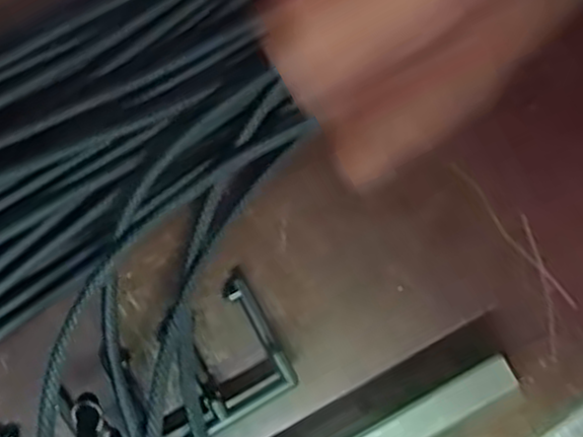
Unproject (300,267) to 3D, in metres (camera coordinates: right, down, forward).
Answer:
(0.003, 0.015, 0.245)

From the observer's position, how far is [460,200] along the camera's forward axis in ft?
0.821

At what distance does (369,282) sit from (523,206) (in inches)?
2.04

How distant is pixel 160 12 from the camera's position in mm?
250

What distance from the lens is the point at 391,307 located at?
0.799 ft

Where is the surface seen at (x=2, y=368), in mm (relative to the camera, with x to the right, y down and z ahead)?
(-88, 46, 234)

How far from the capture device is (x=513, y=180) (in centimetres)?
25.1

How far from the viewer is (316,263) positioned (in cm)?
24.5

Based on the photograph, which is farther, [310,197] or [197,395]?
[310,197]

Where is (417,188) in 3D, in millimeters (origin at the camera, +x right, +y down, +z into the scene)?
(38, -9, 251)

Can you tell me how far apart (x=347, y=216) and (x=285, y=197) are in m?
0.020

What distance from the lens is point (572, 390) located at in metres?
0.243

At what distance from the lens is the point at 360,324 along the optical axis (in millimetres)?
241

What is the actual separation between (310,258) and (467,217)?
0.049 meters

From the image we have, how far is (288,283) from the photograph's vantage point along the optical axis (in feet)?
0.799

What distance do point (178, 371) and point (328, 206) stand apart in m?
0.069

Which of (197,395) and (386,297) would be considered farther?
(386,297)

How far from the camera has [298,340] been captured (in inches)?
9.44

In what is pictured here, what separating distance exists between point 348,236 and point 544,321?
63 mm
